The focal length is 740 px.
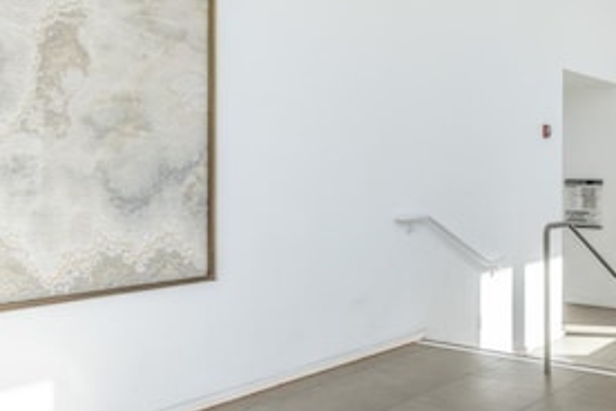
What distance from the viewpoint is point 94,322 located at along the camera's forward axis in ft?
11.9

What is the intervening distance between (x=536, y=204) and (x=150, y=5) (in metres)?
4.36

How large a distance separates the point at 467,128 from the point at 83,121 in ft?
10.8

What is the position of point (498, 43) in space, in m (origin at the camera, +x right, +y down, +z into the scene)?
(1.67, -1.42, 6.25)

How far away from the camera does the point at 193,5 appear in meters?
3.90

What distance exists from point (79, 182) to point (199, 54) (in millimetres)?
908

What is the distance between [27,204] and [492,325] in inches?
159

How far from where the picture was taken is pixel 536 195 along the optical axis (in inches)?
268

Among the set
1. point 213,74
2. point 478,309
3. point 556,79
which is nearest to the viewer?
point 213,74

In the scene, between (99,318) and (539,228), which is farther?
(539,228)

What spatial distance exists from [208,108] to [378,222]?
160 cm

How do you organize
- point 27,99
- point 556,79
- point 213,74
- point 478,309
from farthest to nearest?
point 556,79, point 478,309, point 213,74, point 27,99

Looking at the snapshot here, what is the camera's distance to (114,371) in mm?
3708

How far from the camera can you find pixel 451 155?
573 centimetres

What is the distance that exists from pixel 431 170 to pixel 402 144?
1.38 feet

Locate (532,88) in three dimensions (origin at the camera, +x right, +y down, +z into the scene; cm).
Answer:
(211, -111, 671)

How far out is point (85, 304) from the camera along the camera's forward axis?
3.60 meters

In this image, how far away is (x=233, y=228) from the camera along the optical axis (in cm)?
418

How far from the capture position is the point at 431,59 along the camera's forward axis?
552cm

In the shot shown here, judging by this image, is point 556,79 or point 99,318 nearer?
point 99,318

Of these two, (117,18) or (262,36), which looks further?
(262,36)

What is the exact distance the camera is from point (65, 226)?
350cm

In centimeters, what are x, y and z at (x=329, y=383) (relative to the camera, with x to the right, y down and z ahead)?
(14, 104, 446)
